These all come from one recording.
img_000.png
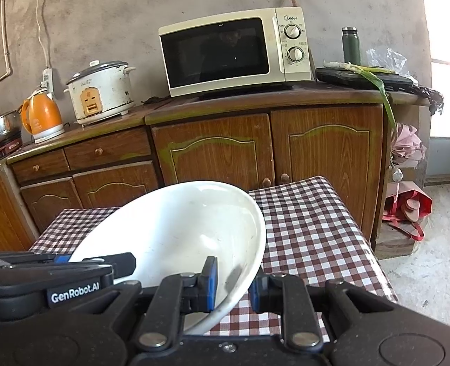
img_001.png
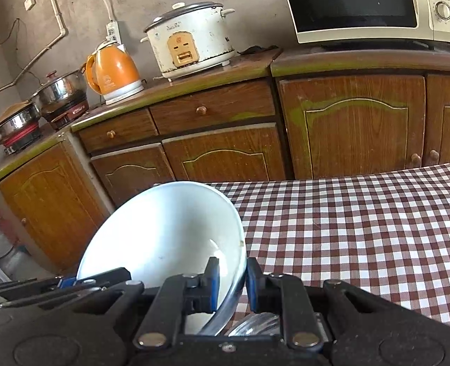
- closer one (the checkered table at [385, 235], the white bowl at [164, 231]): white bowl
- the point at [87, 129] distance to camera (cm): 88
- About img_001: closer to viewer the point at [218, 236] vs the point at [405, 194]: point at [218, 236]
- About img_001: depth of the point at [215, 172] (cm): 82
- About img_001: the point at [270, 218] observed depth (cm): 51
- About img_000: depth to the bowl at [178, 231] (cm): 20
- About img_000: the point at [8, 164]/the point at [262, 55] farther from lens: point at [8, 164]
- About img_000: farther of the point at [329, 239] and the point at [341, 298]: point at [329, 239]
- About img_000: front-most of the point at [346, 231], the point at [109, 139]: point at [346, 231]
